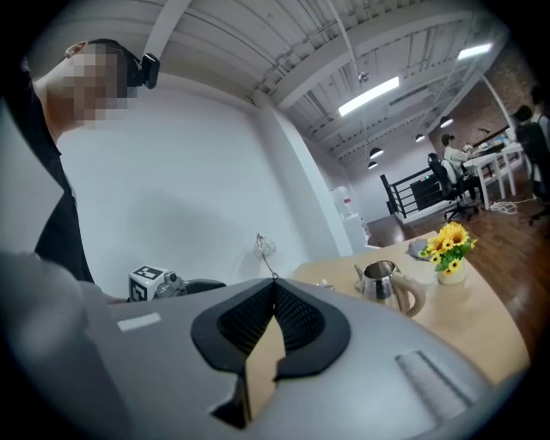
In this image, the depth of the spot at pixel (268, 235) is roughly 1.0m.
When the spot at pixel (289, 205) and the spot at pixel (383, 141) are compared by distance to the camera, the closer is the spot at pixel (289, 205).
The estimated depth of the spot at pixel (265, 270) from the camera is 0.8m.
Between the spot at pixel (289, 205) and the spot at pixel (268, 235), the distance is 0.5m.
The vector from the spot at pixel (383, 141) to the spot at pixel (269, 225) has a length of 6.4m.
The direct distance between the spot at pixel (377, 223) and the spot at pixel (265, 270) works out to 4.5m.
